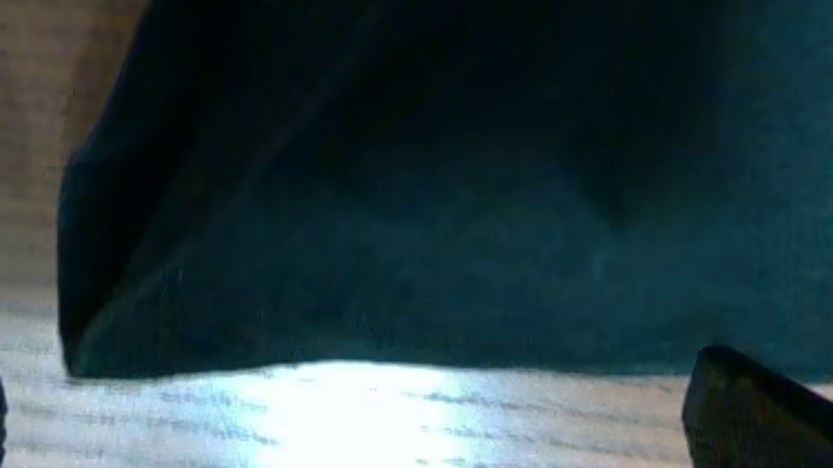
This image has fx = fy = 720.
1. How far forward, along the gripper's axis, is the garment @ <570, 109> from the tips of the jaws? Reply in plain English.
Looking down the gripper's axis, the fingertips are behind the garment @ <570, 109> by 0.040 m.
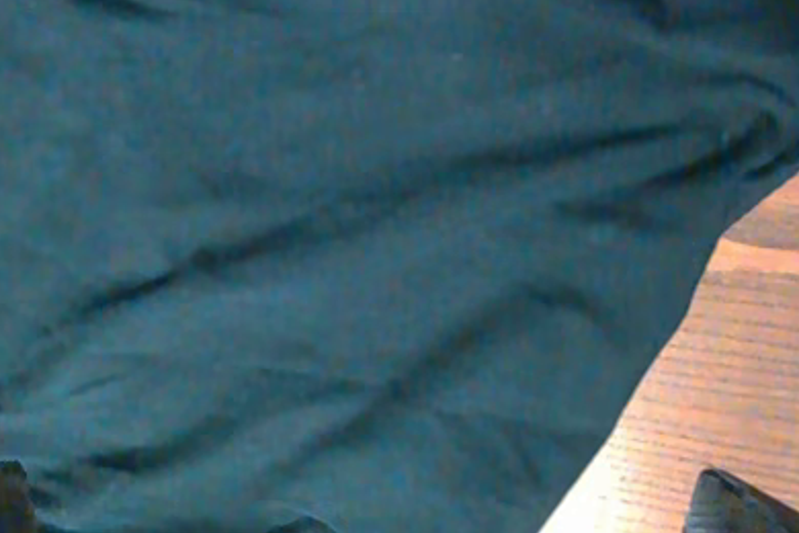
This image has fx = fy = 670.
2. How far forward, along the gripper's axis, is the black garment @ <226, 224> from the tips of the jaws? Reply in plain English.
Looking down the gripper's axis, the fingertips are behind the black garment @ <226, 224> by 0.142 m.
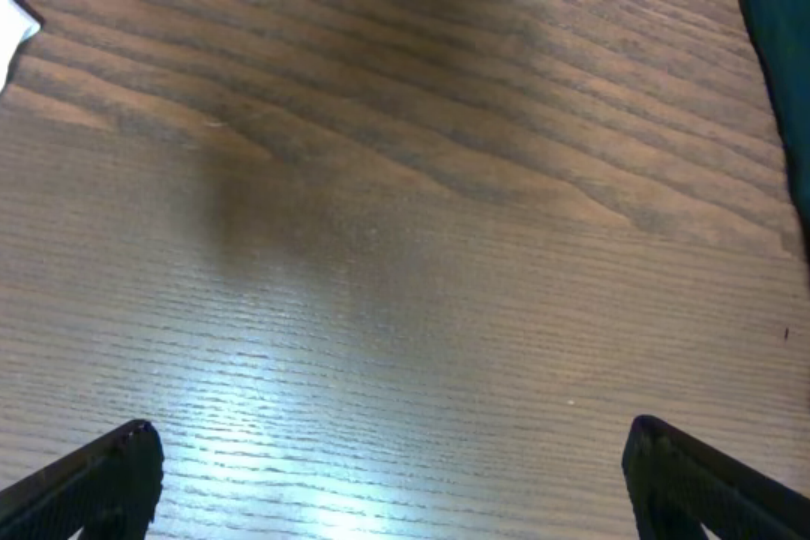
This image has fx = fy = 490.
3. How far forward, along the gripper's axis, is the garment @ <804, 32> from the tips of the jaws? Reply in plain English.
Looking down the gripper's axis, the fingertips are behind the garment @ <804, 32> by 0.177 m.
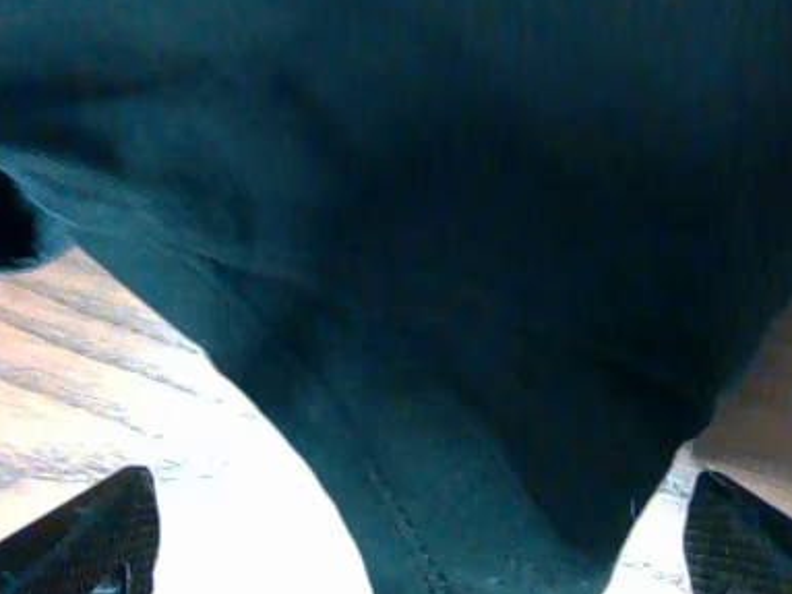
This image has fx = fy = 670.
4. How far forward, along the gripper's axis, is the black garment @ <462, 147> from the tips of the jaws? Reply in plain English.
Looking down the gripper's axis, the fingertips are behind the black garment @ <462, 147> by 0.030 m.
